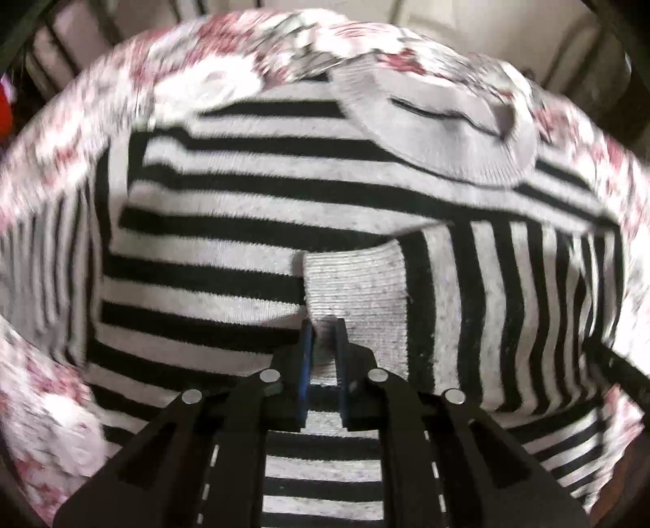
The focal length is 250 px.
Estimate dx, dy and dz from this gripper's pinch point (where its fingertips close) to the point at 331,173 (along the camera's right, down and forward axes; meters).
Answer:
(0.006, -0.086, 0.003)

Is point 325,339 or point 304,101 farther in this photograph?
point 304,101

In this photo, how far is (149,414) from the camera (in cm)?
9.9

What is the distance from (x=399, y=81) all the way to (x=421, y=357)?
184mm

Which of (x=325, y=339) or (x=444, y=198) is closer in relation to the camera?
(x=325, y=339)

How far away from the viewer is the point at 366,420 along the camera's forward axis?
6.3 centimetres

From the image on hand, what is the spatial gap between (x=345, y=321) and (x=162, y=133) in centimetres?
19.3

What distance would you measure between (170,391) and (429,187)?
18.6 centimetres

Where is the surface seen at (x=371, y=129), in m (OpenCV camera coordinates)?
(0.032, -0.086, 0.139)

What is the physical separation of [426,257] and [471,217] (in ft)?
0.142

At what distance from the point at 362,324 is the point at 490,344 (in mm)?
75

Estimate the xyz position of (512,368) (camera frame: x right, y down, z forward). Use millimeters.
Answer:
(112, 60, 105)

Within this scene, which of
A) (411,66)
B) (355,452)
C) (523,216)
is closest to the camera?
(355,452)

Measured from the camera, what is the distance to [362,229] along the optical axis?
0.413ft

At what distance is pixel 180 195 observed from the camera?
128 mm

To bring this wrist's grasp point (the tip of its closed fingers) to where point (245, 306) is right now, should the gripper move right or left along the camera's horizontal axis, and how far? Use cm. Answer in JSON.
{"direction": "left", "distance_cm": 3.7}

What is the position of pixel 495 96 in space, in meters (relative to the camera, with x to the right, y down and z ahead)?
(0.153, -0.150, 0.140)

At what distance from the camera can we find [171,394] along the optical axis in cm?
10.3

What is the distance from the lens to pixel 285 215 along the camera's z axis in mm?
128

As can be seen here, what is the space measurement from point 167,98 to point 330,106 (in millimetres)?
147

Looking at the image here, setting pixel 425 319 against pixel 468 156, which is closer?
pixel 425 319

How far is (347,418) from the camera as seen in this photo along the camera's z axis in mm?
64

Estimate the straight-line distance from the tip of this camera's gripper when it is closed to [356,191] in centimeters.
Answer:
7.7

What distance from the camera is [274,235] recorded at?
0.412 feet

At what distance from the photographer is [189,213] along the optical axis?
125 mm

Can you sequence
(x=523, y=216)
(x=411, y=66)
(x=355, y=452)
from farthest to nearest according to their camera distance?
(x=411, y=66) → (x=523, y=216) → (x=355, y=452)

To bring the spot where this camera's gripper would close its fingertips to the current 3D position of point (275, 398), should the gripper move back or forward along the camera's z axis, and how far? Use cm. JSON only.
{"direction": "back", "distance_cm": 6.2}
